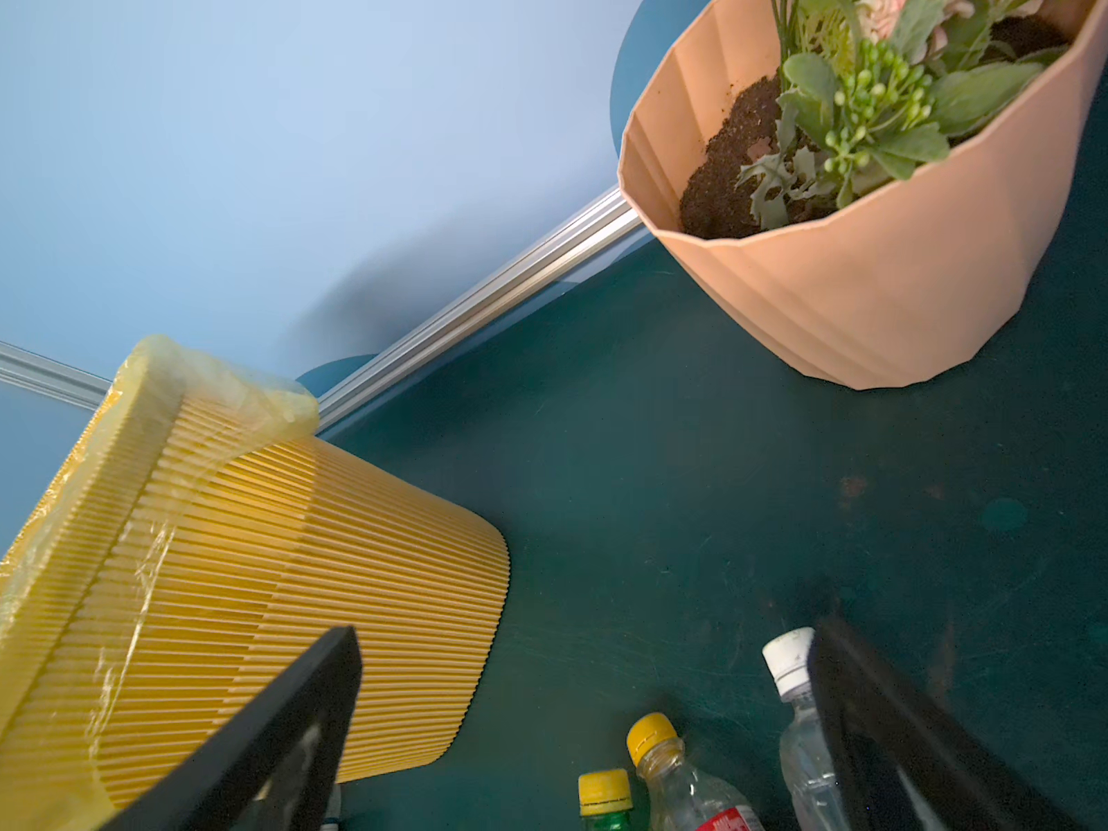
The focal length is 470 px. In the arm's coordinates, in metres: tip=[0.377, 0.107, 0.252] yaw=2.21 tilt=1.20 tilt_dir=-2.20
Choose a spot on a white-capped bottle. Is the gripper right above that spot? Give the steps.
White-capped bottle: at (800, 728)
Going straight down, the gripper lands at: (844, 702)
Gap right in the picture: about -0.012 m
Gap up in the picture: about -0.011 m
Picture right, in the arm's axes = (cos(yaw), sin(yaw)) = (cos(2.21), sin(2.21)) = (-0.597, 0.803)
Picture up, in the arm's axes = (-sin(yaw), cos(yaw)) = (-0.803, -0.597)
Move = gap right * picture right + gap up * picture up = -0.012 * (-0.597, 0.803) + (-0.011) * (-0.803, -0.597) = (0.016, -0.003) m
Goal = tip + move = (0.377, 0.107) + (0.016, -0.003) = (0.393, 0.104) m
Length of the move = sqrt(0.016^2 + (-0.003)^2) = 0.016 m
Lined up (within 0.02 m)? 0.016 < 0.02, so yes
